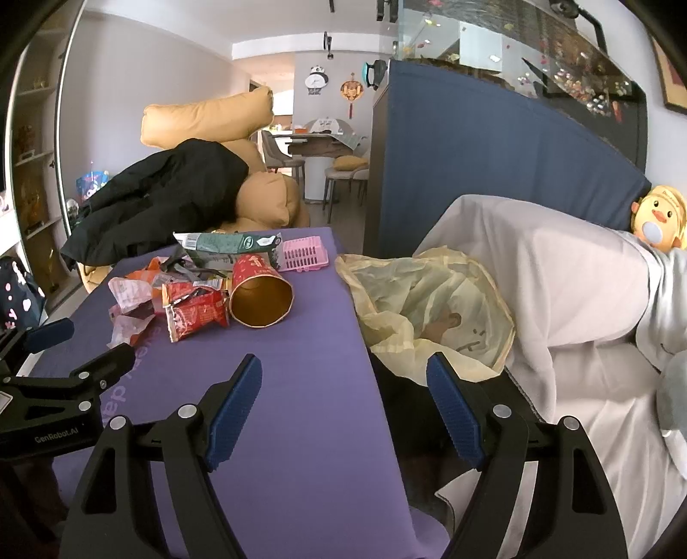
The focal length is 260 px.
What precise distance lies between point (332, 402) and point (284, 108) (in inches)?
199.67

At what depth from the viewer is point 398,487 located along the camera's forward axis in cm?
14.7

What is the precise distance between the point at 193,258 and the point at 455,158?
0.52 metres

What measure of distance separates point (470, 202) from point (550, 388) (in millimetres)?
348

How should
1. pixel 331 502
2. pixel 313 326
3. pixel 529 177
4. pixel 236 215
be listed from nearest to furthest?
pixel 331 502 < pixel 313 326 < pixel 529 177 < pixel 236 215

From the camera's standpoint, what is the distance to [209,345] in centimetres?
27.0

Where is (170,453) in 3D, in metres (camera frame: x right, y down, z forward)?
(-0.046, 0.043, 0.049)

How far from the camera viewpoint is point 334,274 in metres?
0.40

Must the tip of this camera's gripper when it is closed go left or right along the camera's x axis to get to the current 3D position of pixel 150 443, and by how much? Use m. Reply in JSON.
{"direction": "left", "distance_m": 0.060}

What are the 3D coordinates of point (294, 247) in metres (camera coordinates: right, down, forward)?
(-0.078, -0.065, 0.413)

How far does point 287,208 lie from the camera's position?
2.137 ft

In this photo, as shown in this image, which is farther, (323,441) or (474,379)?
(474,379)

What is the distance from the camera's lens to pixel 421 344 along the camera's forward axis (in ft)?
0.89

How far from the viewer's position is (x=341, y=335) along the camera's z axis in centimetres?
28.7

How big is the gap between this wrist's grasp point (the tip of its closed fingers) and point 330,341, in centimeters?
15.3

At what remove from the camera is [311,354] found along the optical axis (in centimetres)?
26.4

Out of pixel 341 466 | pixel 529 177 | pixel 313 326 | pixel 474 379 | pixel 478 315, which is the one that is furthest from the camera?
pixel 529 177

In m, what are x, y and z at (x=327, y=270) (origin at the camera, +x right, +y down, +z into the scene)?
(-0.025, -0.029, 0.415)

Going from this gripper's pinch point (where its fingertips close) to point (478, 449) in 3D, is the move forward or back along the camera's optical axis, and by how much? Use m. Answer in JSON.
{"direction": "back", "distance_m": 0.071}

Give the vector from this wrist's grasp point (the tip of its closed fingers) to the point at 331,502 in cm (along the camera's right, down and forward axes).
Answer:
(-1.0, 11.0, 1.0)

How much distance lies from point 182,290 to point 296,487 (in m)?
0.23

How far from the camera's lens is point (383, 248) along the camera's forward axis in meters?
0.57

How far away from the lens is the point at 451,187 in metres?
0.49

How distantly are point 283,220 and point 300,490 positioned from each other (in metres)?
0.60

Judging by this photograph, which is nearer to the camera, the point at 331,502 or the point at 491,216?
the point at 331,502

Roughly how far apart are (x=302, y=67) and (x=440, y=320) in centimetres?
462.0

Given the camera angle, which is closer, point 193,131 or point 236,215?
point 236,215
